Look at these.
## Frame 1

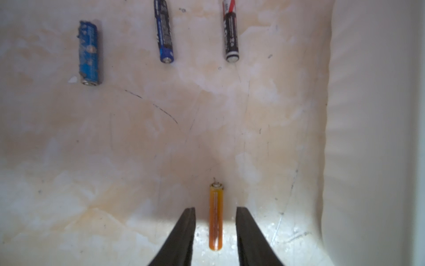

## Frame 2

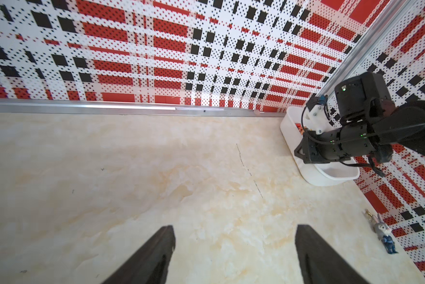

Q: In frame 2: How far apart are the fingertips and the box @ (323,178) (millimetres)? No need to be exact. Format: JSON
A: {"value_mm": 392}
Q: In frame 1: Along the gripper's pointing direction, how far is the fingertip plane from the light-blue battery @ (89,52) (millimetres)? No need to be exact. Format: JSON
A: {"value_mm": 59}
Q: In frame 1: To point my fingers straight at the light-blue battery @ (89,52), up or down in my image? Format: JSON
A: {"value": "up"}
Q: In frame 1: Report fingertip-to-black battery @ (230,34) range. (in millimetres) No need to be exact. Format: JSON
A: {"value_mm": 121}
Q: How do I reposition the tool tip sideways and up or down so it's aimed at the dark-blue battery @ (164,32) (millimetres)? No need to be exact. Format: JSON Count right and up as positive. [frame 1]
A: {"right_mm": -37, "up_mm": 100}
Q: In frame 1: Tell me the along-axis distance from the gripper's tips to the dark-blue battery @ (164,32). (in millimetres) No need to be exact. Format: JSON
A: {"value_mm": 68}
